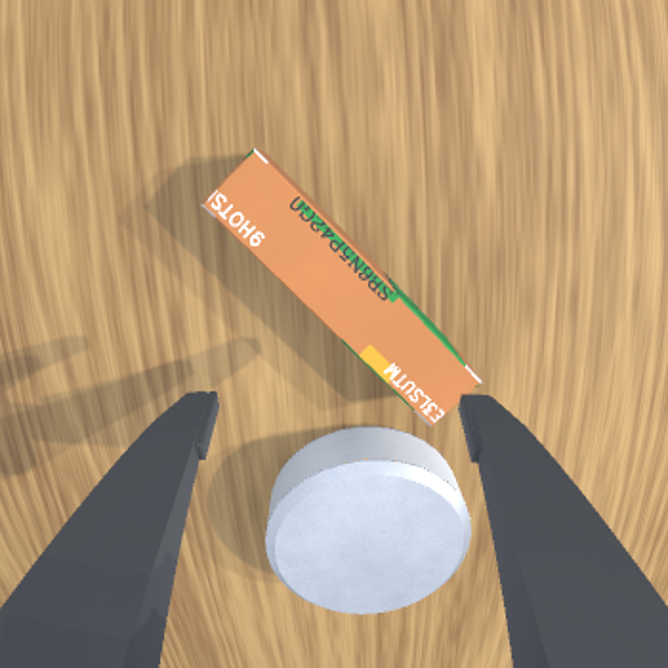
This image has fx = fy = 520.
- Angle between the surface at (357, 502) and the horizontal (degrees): 0
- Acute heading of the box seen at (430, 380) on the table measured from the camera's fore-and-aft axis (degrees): 41
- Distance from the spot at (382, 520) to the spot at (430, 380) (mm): 59
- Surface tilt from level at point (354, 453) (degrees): 89
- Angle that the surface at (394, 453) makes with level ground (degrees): 89
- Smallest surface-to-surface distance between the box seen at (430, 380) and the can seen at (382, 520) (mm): 17
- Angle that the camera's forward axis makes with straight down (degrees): 18
